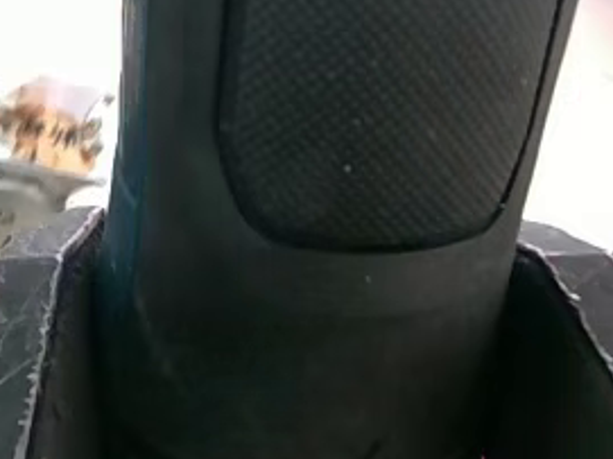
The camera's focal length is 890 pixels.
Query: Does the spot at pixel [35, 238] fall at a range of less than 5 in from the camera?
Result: Yes
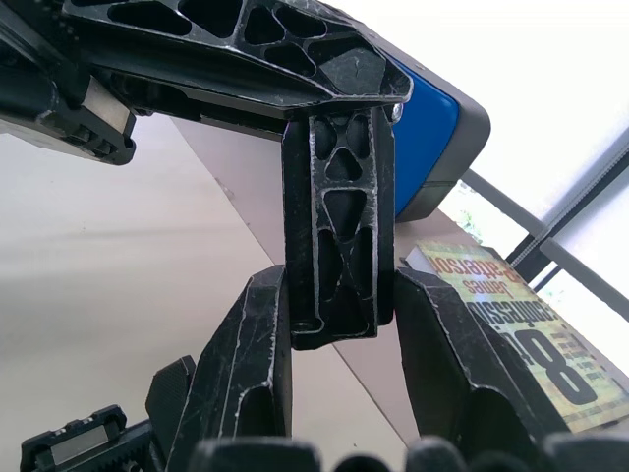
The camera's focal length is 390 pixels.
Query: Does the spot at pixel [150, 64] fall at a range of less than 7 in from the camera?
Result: Yes
